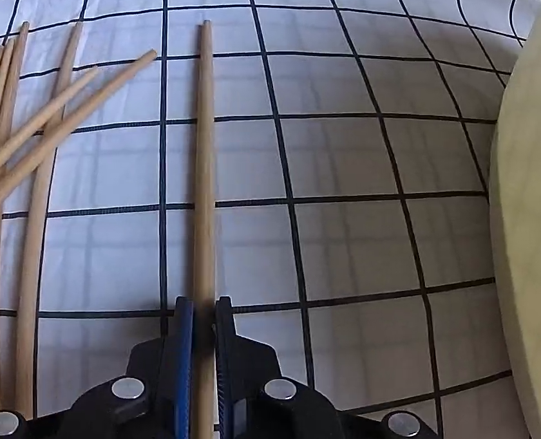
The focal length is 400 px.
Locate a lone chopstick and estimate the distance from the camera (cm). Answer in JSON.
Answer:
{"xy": [206, 168], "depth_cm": 14.7}

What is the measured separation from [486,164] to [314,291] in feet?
0.35

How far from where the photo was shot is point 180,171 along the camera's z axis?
5.78 inches

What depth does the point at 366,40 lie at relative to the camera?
19.0cm

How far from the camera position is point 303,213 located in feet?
0.48

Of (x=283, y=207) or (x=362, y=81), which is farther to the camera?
(x=362, y=81)

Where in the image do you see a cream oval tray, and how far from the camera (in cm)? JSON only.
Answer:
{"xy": [540, 232], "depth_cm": 10.2}

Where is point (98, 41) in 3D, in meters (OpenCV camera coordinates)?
(-0.083, -0.091, 0.171)

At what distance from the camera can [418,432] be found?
0.07 metres

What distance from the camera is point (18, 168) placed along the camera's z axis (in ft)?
0.44

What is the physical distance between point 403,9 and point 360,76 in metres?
0.08

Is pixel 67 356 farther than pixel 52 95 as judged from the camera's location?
No

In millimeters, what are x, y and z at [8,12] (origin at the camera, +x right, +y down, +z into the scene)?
(-151, -127, 174)

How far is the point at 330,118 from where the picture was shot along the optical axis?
0.17m

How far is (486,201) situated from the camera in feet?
0.52

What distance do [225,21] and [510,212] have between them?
6.19 inches

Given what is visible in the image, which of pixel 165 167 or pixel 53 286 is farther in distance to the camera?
pixel 165 167

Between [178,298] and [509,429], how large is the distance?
0.458ft

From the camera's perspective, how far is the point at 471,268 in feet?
0.48
